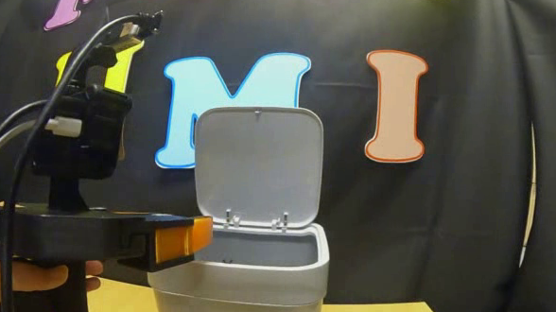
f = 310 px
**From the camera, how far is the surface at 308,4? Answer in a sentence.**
I'd estimate 26.6 in.

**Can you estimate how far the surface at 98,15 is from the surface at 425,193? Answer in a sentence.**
It's about 43.0 in.

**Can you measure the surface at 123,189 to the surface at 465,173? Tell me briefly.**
About 33.6 in apart.

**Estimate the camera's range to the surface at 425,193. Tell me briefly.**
Somewhere near 26.5 in.

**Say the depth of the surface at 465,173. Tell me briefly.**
Estimated at 25.3 in.

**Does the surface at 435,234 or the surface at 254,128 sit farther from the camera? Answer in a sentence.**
The surface at 435,234 is farther.

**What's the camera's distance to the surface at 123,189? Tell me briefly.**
Maybe 26.8 in.

